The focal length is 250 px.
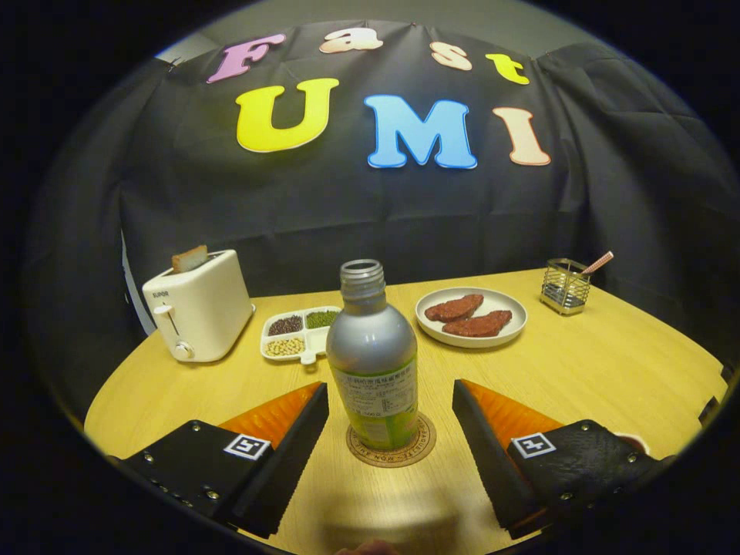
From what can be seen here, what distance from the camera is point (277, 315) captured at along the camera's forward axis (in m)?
0.482

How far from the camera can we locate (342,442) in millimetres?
194

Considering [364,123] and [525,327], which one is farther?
[364,123]

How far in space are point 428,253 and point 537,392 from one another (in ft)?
1.723

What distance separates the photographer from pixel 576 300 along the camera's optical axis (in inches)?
15.17

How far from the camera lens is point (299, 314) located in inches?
19.28

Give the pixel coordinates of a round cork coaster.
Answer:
(395, 458)

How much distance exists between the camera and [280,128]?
54.8 cm

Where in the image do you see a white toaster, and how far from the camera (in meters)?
[199, 306], 0.307 meters

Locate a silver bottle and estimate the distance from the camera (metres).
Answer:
(374, 358), 0.134 metres

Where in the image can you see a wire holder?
[566,286]

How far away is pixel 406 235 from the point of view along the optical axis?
669 millimetres

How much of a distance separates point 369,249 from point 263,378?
18.09 inches

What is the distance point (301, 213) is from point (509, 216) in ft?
2.032

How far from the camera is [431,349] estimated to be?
340mm

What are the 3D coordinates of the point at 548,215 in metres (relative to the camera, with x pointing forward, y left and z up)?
(0.707, -0.622, 0.263)

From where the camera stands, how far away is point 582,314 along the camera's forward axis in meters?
0.365

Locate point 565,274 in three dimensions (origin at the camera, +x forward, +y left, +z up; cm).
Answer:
(40.9, -40.1, 1.1)

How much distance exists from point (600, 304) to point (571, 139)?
81.1 cm

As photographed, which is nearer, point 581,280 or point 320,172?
point 581,280

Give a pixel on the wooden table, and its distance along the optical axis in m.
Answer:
(586, 370), 0.230 m
